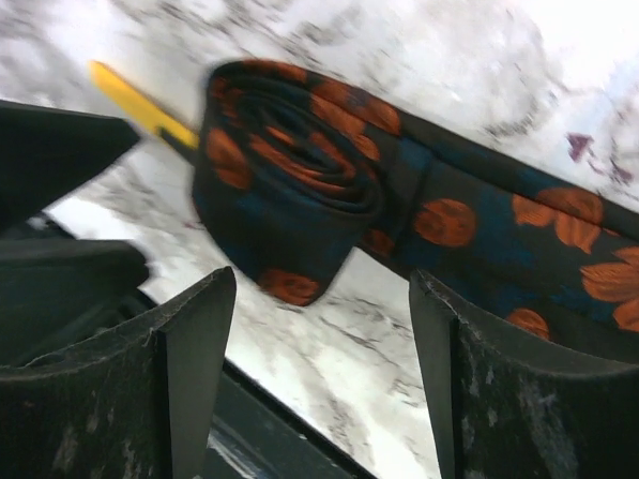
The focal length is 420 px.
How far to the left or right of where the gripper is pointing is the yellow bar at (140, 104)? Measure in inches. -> About 3.9 in left.
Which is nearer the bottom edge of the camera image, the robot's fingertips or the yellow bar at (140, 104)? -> The robot's fingertips are nearer the bottom of the camera image than the yellow bar at (140, 104).
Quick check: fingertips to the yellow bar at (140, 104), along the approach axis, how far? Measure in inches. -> 4.5 in or so.
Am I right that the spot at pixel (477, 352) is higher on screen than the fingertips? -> No.
